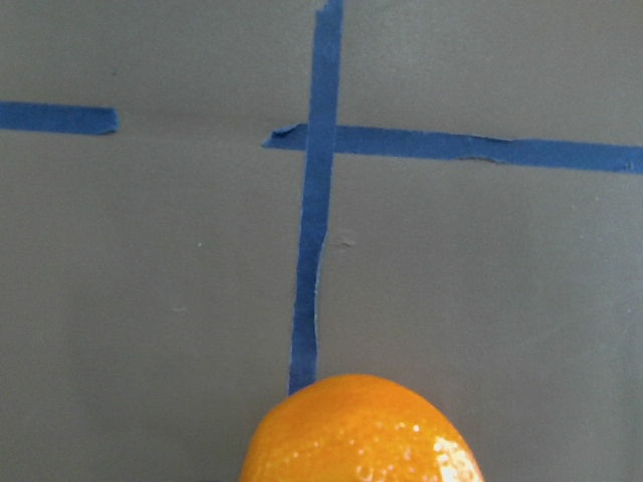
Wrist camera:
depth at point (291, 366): 16.6 centimeters
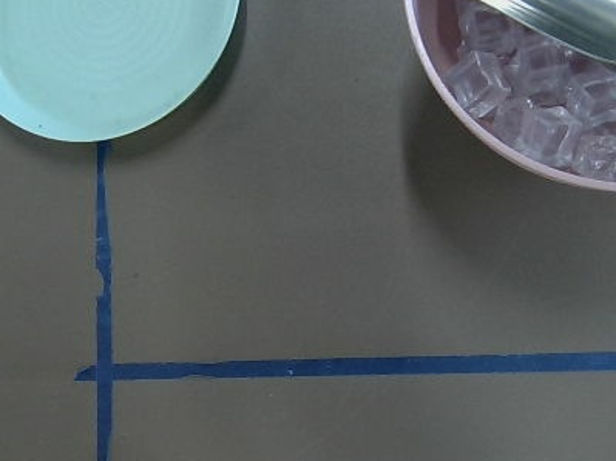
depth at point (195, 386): 41.6 centimeters
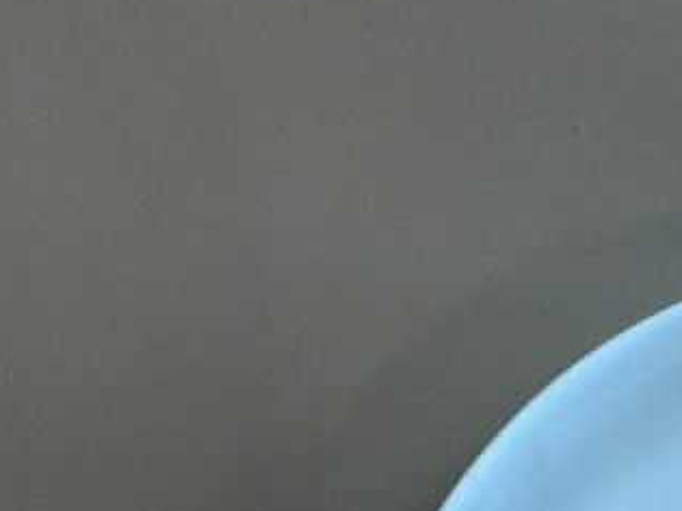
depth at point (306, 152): 18.2 centimeters
